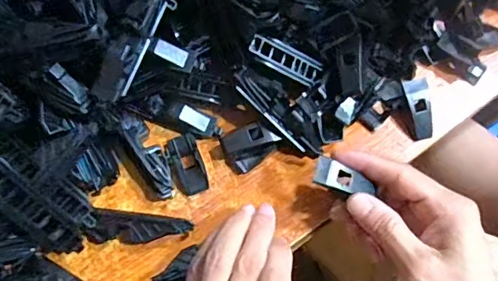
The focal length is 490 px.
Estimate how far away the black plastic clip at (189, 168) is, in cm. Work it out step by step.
Edges: (176, 137), (196, 194)
Actual size: about 4.1 cm
Apparent size = sqrt((196 - 176)^2 + (194 - 137)^2) = 60 px
Distance from the camera = focal length * actual size / apparent size = 490 * 4.1 / 60 = 33.5 cm
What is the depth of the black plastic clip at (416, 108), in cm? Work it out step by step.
Edges: (413, 79), (427, 138)
Actual size: about 4.2 cm
Apparent size = sqrt((427 - 413)^2 + (138 - 79)^2) = 61 px
Distance from the camera = focal length * actual size / apparent size = 490 * 4.2 / 61 = 33.7 cm
